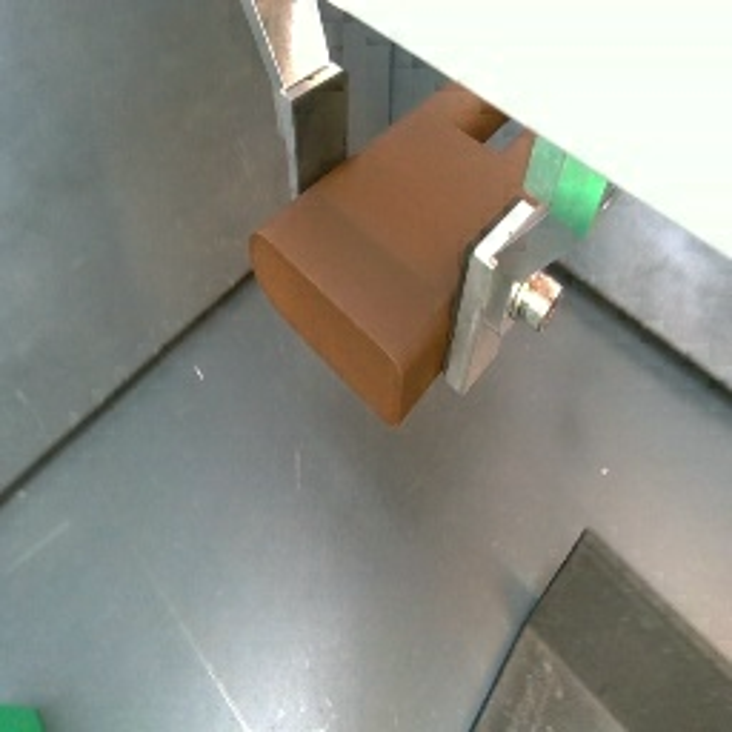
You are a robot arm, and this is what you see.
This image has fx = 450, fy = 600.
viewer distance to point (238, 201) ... 10.5 in.
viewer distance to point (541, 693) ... 7.0 in.
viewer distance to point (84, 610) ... 7.8 in.
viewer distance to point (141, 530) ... 8.4 in.
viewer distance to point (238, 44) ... 10.2 in.
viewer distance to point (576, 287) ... 10.9 in.
